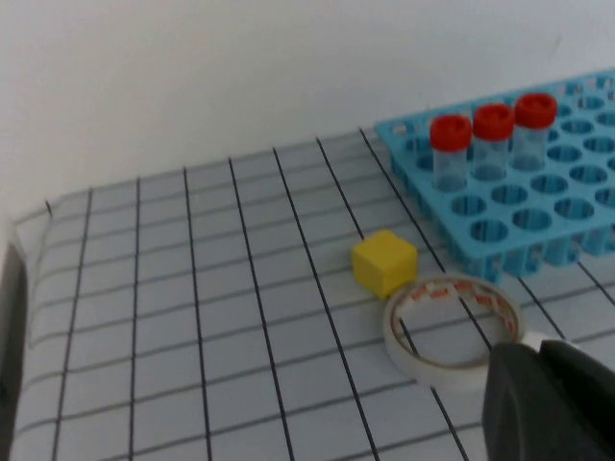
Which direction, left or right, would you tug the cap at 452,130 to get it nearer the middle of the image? left
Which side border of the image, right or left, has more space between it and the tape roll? left
